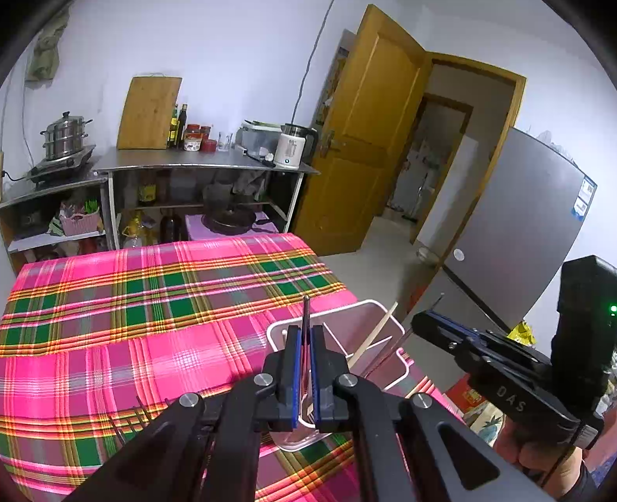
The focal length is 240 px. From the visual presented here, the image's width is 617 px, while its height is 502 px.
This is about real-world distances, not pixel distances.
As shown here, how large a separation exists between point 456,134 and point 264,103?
8.629 feet

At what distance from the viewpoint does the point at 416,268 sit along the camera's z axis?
2.410 meters

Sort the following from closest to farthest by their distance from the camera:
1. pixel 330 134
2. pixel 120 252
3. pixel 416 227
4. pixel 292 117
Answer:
pixel 120 252 < pixel 330 134 < pixel 292 117 < pixel 416 227

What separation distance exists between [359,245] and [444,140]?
2227 mm

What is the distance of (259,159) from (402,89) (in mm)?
1189

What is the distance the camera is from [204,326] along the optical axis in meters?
0.334

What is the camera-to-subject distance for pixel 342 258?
209.2cm

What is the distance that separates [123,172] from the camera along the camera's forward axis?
37.61 inches

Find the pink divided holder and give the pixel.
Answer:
(399, 332)

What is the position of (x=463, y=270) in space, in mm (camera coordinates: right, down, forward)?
(726, 76, 950)

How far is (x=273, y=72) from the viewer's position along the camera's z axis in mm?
1244

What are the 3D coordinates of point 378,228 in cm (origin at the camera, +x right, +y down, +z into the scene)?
(91.1, -30.2, 302.4)

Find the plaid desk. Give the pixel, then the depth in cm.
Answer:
[153, 309], 32.1 cm

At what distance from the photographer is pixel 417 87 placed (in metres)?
1.433

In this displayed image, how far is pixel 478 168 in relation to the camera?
6.977 ft

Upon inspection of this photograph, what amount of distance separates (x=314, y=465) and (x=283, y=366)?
0.242 m

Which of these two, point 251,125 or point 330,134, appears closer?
point 251,125

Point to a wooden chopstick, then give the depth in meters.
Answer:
(373, 336), 0.217 meters

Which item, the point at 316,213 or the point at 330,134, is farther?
the point at 316,213

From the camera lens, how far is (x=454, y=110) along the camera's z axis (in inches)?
93.67

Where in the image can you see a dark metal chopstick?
[305, 309]
